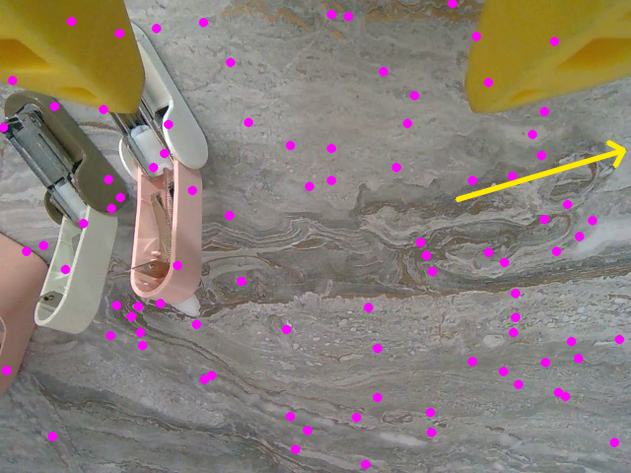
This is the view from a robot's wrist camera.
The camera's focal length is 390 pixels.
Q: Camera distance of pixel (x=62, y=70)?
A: 6.8 centimeters.
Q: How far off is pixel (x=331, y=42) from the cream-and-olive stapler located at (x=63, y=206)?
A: 14.5 centimeters.
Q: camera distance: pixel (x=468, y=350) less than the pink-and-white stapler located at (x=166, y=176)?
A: Nope.
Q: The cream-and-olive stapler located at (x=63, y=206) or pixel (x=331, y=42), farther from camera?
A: The cream-and-olive stapler located at (x=63, y=206).
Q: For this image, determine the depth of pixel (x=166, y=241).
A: 15.2 centimeters.
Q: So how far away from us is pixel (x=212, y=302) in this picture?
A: 23.4 centimeters.
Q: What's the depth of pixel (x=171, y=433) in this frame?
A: 33.1 centimeters.
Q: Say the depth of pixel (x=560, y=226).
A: 16.9 centimeters.
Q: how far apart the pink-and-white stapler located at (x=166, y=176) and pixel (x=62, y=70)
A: 9.6 centimeters.
